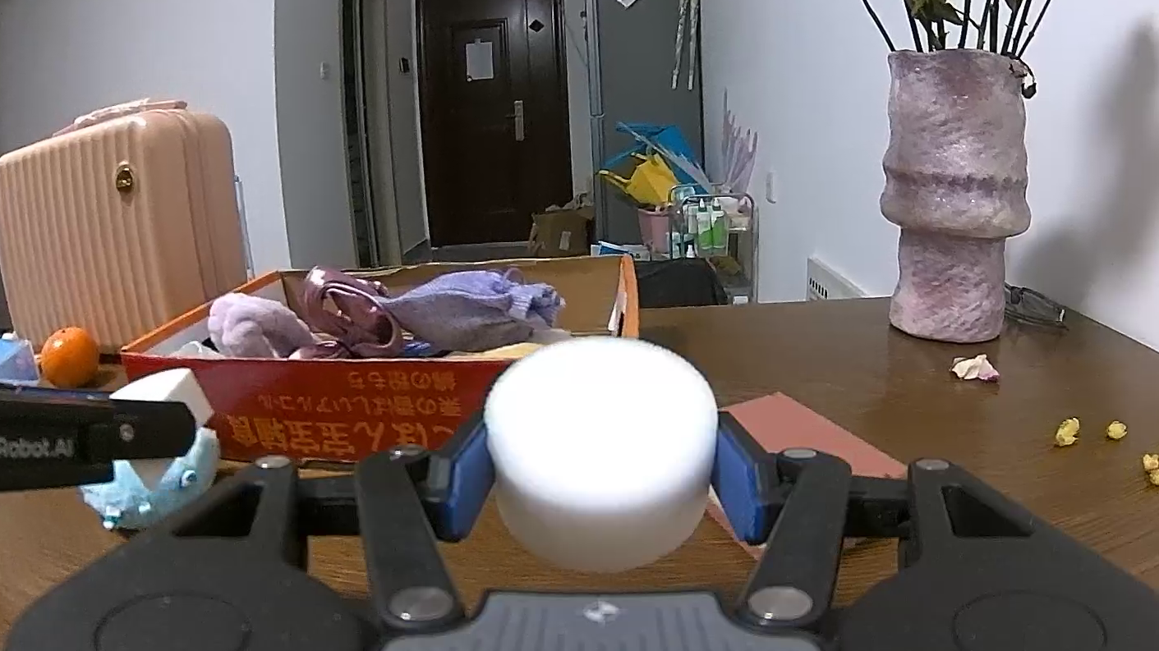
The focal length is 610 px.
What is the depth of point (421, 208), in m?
4.664
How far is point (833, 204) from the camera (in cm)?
130.3
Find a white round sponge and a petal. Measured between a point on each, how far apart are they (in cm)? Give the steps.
White round sponge: pixel (602, 451), depth ≈ 11.8 cm
Petal: pixel (975, 367), depth ≈ 37.7 cm
Offset across the image ≈ 26.7 cm
Depth offset = 37.7 - 11.8 = 25.9 cm
Total distance = sqrt(offset across the image^2 + depth offset^2) = sqrt(26.7^2 + 25.9^2) = 37.2 cm
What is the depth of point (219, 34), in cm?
229.2
